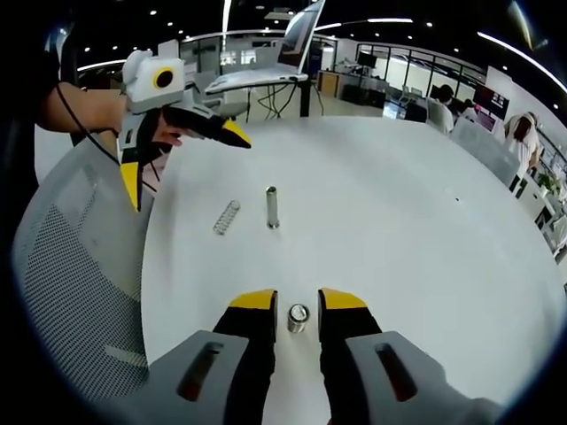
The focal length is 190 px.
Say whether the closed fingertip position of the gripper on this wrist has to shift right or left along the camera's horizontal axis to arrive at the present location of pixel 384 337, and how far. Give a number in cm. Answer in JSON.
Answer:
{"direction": "right", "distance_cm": 3.2}

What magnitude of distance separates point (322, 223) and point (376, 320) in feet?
0.466

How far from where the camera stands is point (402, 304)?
16.4 cm

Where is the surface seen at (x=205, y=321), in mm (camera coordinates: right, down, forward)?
(-85, 111, 148)

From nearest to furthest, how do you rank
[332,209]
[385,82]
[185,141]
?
1. [332,209]
2. [185,141]
3. [385,82]

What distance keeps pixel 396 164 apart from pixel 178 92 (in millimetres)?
452

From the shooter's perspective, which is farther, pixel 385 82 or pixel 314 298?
pixel 385 82

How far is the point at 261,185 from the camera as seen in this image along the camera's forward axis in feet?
0.993

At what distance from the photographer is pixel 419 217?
26.4cm

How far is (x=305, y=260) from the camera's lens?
0.207 m

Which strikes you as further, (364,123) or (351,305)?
(364,123)

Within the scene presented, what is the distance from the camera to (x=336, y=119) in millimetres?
592

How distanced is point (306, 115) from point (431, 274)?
2.215 ft

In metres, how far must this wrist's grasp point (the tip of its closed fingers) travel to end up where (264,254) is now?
0.093

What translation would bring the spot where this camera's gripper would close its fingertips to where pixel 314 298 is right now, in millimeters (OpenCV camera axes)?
(20, 29, 49)

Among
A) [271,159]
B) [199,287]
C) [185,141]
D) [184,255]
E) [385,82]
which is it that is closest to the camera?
[199,287]

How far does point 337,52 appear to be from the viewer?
12.738ft

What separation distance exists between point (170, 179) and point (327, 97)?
16.518 feet

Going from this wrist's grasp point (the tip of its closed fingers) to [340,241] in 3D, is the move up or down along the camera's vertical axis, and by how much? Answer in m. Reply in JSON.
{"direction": "up", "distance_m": 0.022}

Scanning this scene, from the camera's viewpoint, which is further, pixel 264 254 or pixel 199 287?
pixel 264 254

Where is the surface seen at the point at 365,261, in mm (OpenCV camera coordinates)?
(89, 62, 207)

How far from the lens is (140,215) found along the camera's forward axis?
0.767ft

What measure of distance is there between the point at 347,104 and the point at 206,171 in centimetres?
486.0

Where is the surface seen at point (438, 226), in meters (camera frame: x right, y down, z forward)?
(0.256, 0.028, 0.251)

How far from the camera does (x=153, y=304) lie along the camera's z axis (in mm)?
149

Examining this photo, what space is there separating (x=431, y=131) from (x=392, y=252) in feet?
3.096

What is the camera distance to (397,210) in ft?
0.900
